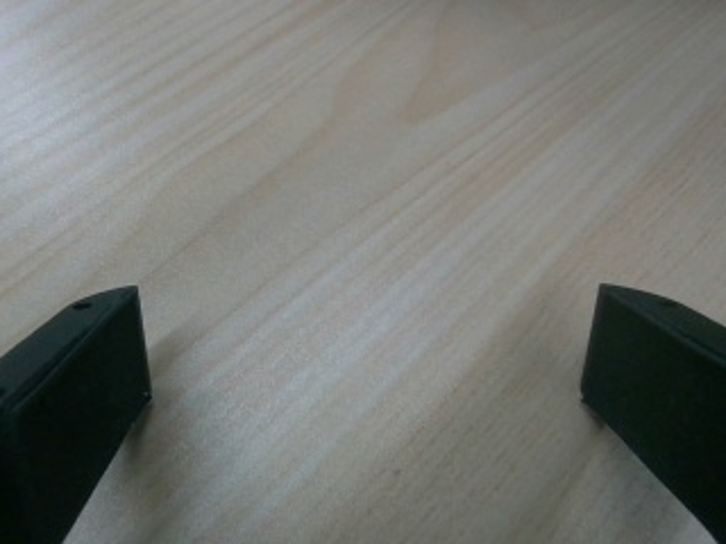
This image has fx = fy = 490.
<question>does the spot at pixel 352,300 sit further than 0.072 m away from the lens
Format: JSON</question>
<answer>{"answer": true}</answer>
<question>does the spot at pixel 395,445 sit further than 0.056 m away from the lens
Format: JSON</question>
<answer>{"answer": true}</answer>
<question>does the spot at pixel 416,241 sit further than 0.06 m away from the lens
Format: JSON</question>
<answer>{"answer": true}</answer>
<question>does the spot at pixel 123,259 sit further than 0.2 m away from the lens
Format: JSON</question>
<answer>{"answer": false}</answer>
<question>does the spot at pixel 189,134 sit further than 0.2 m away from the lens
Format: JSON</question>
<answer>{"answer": false}</answer>
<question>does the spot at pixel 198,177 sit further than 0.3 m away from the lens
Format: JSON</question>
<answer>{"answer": false}</answer>
